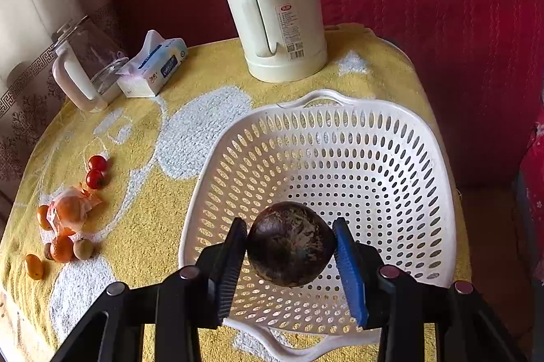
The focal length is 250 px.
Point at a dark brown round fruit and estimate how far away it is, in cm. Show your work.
Location: (291, 243)
Edges: (253, 222), (324, 267)
Size in pixels = √((324 - 253)² + (267 - 222)²) = 84 px
Physical size ≈ 3.8 cm
Depth = focal length · physical size / size in pixels = 250 · 3.8 / 84 = 11.3 cm
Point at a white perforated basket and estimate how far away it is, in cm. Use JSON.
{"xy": [367, 161], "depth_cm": 21.4}
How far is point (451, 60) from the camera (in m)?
0.649
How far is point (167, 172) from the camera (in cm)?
28.3
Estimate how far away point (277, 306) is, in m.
0.160
